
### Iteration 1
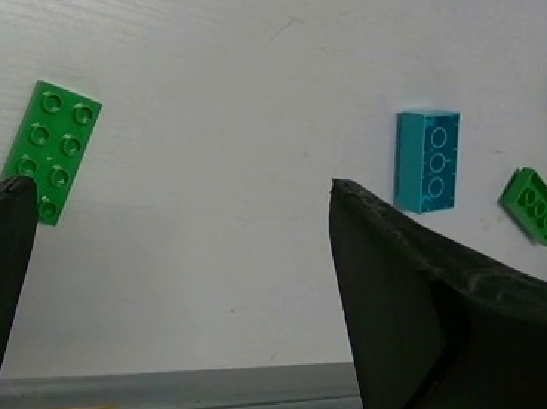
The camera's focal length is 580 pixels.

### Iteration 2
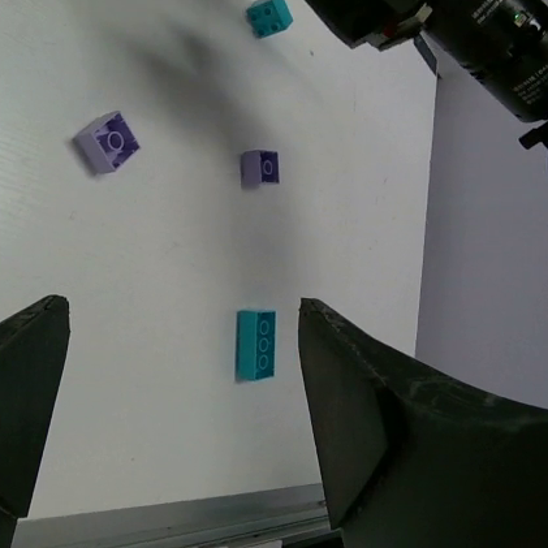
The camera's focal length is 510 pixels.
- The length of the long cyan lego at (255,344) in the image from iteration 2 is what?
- roughly 2.6 inches
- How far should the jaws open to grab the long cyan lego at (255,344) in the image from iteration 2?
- roughly 1.5 inches
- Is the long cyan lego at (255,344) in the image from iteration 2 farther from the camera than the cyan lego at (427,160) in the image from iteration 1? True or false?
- true
